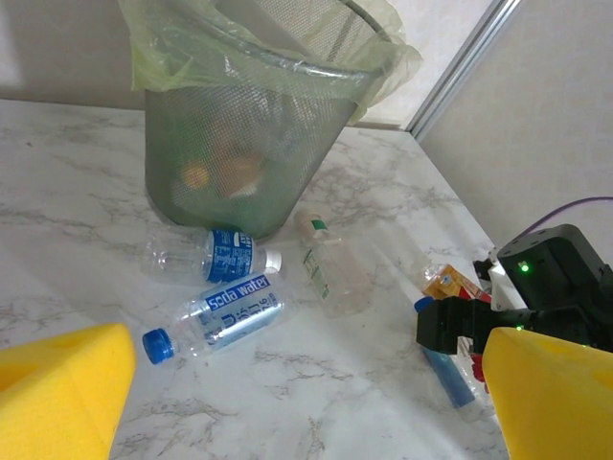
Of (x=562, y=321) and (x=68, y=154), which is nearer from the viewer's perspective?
(x=562, y=321)

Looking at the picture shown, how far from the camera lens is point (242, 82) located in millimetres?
309

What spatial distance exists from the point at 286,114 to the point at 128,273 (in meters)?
0.260

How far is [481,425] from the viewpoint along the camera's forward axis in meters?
0.484

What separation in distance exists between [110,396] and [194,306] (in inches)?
12.19

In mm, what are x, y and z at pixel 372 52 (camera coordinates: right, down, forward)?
(67, -177, 374)

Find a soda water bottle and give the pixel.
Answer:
(215, 314)

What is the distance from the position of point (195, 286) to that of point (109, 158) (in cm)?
23.5

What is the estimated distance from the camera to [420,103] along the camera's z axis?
36.29 inches

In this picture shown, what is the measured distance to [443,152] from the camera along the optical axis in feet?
3.047

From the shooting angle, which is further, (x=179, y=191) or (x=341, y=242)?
(x=341, y=242)

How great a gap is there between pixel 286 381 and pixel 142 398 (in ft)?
0.496

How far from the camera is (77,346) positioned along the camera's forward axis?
0.079 m

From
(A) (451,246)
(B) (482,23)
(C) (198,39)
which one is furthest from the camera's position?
(B) (482,23)

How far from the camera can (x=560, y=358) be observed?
0.074 meters

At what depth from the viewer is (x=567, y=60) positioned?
2.241 ft

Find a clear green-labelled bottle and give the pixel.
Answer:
(330, 273)

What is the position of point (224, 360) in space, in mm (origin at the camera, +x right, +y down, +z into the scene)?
(-89, 146, 412)

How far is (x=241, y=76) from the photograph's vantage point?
303 millimetres
